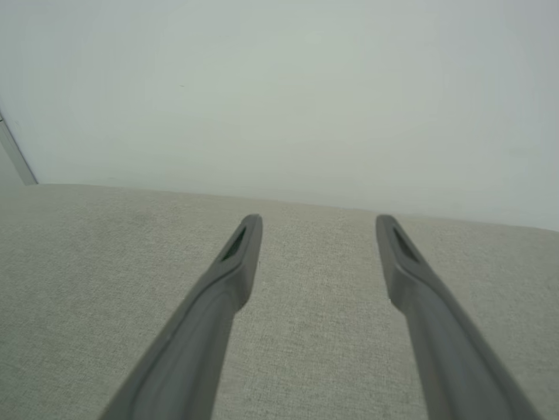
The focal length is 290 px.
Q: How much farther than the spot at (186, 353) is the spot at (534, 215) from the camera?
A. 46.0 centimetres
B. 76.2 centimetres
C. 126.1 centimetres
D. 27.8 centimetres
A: A
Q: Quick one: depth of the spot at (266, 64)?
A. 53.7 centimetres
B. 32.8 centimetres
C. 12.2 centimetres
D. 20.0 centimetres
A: A
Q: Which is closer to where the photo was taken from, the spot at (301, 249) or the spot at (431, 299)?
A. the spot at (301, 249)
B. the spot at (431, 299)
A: B
